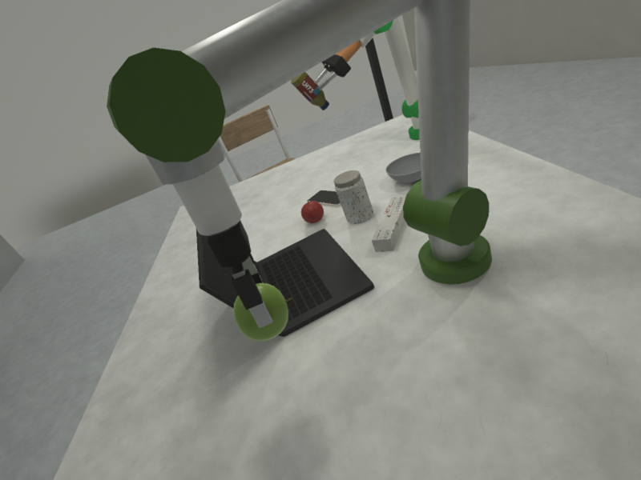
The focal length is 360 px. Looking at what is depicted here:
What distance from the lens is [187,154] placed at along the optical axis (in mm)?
359

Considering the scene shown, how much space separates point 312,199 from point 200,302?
1.612 feet

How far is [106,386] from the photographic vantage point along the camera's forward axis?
2.607 feet

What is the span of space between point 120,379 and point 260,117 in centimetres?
199.9

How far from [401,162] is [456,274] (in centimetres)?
57.5

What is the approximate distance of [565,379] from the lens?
0.472 metres

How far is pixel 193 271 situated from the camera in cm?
110.3

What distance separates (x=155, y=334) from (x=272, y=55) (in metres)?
0.753

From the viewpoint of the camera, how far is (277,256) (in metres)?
0.972

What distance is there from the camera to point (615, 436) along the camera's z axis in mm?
404

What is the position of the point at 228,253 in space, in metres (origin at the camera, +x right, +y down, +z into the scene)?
(-0.110, 0.016, 0.433)

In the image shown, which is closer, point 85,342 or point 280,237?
point 280,237

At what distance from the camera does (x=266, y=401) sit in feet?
2.004

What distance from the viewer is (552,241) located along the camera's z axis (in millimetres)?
682

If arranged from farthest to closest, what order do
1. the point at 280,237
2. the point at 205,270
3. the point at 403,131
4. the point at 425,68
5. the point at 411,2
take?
the point at 403,131, the point at 280,237, the point at 205,270, the point at 425,68, the point at 411,2

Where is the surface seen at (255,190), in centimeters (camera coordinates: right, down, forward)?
(-27.0, -21.0, 152.1)

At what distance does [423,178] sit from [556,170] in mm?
453

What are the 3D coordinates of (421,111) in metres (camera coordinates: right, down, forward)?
(0.163, -0.207, 0.584)

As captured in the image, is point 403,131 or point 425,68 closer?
point 425,68

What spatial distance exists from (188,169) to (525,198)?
2.440ft

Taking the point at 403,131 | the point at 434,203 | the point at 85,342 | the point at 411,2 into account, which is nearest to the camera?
the point at 411,2

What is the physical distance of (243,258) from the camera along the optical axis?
444 mm

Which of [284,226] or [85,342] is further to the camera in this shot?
[85,342]
